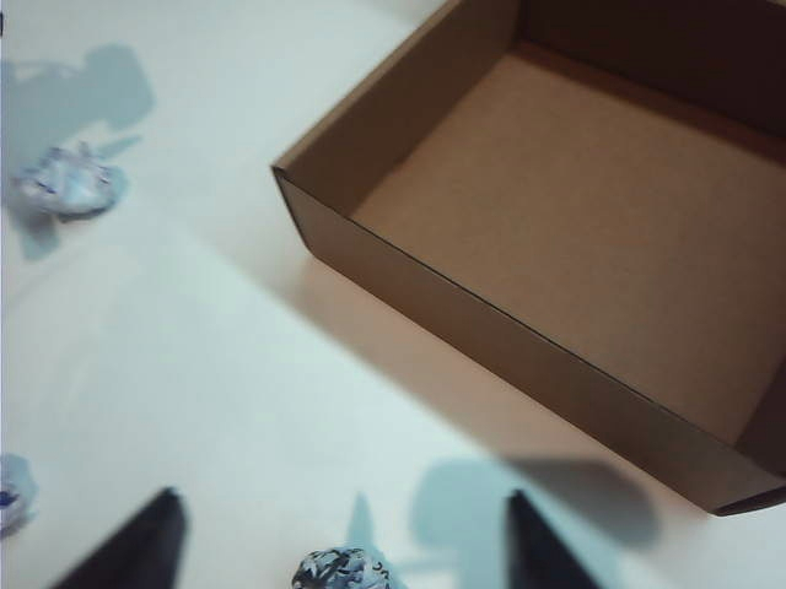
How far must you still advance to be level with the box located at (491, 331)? around 10.0 cm
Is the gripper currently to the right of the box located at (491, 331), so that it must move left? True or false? false
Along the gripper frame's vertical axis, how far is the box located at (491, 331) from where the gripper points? down: 3.4 cm
